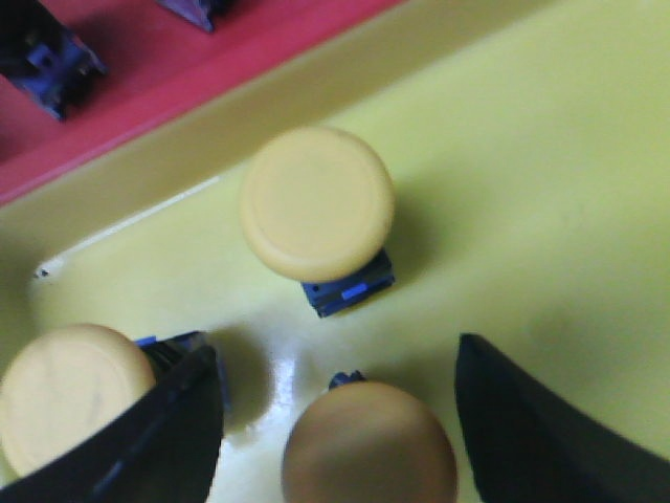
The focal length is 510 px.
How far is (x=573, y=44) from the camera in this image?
210 millimetres

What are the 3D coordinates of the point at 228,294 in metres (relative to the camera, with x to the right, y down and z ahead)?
(-0.039, 0.021, 0.198)

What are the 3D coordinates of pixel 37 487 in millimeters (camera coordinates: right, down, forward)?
(-37, 31, 65)

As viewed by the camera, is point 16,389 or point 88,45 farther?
point 88,45

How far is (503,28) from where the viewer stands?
21.3 cm

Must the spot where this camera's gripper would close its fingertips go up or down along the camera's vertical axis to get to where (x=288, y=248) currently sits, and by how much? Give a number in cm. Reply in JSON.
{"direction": "up", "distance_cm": 3.0}

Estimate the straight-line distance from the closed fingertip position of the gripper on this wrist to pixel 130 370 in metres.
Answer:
0.05

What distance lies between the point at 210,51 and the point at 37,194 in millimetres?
90

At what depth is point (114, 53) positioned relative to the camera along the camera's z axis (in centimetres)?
22.2

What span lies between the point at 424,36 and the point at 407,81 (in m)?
0.02

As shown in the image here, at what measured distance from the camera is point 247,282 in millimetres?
198

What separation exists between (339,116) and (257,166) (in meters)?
0.09

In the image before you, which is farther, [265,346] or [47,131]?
[47,131]

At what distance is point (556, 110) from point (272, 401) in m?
0.16

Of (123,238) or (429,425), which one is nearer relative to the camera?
(429,425)

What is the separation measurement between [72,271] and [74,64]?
0.08m

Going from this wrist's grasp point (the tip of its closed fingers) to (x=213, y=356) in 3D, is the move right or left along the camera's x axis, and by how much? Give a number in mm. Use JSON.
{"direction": "left", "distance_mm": 27}

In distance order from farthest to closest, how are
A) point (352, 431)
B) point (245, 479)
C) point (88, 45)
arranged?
point (88, 45) → point (245, 479) → point (352, 431)

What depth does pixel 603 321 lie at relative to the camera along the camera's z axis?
0.605 ft

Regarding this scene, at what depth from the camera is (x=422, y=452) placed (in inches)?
4.34

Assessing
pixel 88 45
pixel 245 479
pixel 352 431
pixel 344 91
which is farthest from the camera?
pixel 88 45

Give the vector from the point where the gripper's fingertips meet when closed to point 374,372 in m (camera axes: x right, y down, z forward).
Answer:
(0.012, 0.016, 0.070)

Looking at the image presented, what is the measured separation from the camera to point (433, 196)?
0.20m

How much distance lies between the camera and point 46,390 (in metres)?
0.12

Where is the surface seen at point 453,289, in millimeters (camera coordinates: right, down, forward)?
(45, 19, 191)

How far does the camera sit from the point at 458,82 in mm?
210

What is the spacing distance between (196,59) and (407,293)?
0.433 feet
